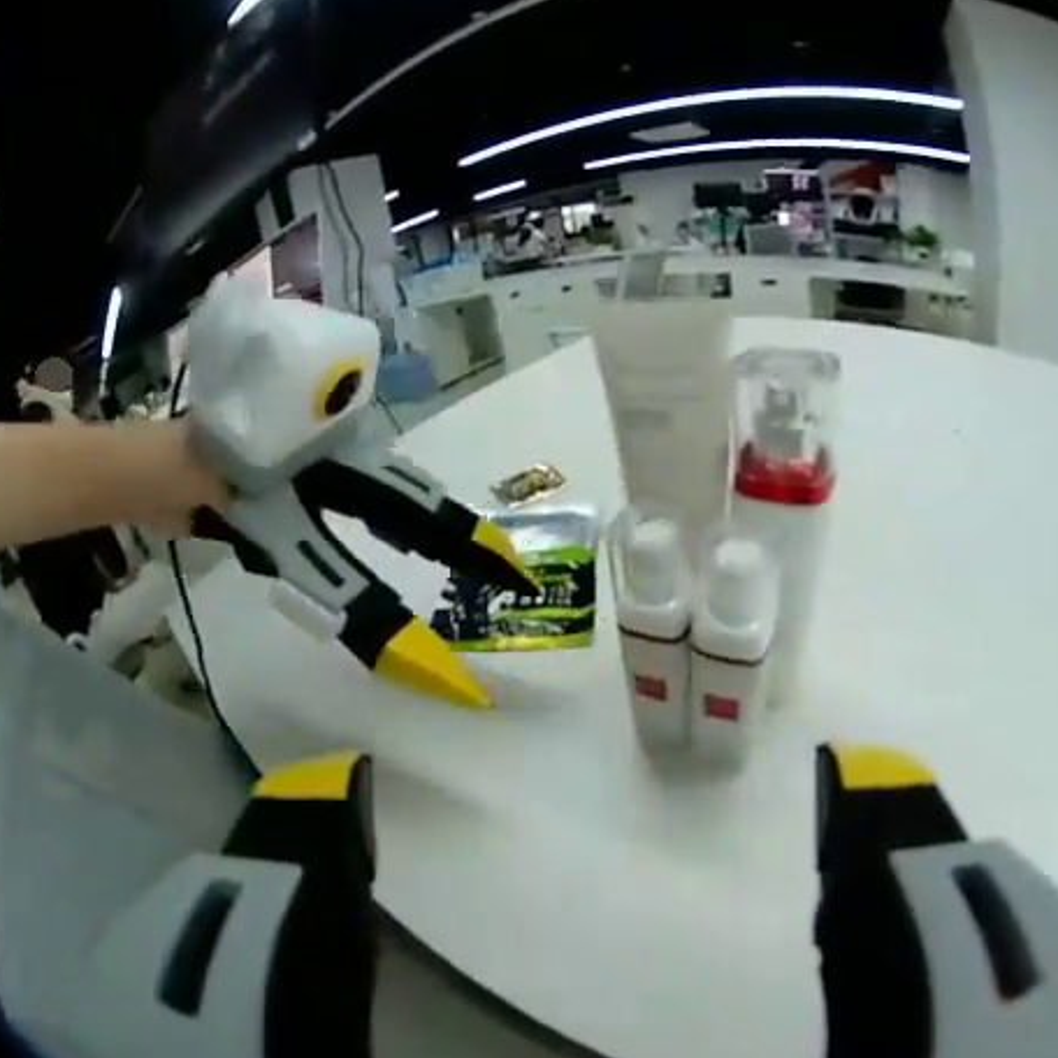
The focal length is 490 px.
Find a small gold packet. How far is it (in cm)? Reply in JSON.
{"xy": [530, 479], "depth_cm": 47.2}
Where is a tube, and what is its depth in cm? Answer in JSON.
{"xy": [669, 414], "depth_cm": 18.3}
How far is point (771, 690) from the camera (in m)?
0.22
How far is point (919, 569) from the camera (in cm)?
28.0
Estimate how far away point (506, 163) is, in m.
4.17
